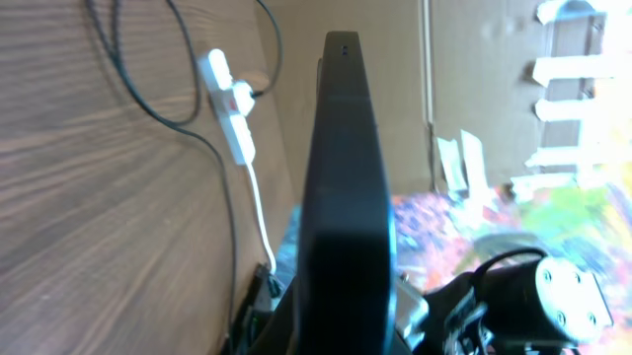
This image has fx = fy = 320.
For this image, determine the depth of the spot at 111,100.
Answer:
Looks like 12.8 in.
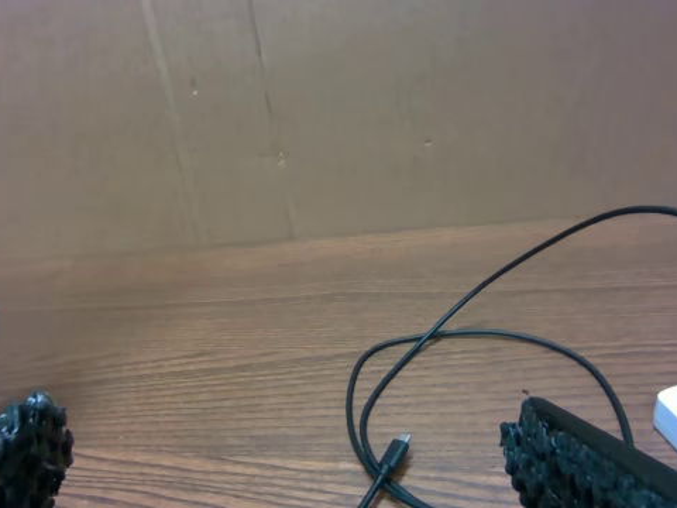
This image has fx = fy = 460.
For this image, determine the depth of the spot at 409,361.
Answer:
Looks like 15.5 in.
